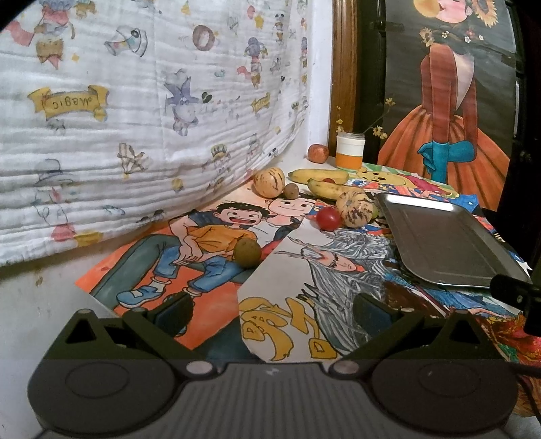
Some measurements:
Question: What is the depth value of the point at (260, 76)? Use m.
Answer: 0.351

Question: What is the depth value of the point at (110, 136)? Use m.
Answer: 0.170

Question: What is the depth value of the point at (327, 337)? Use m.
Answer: 0.144

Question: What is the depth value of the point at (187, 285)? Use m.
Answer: 0.203

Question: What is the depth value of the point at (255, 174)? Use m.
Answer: 0.419

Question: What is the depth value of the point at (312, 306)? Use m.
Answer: 0.171

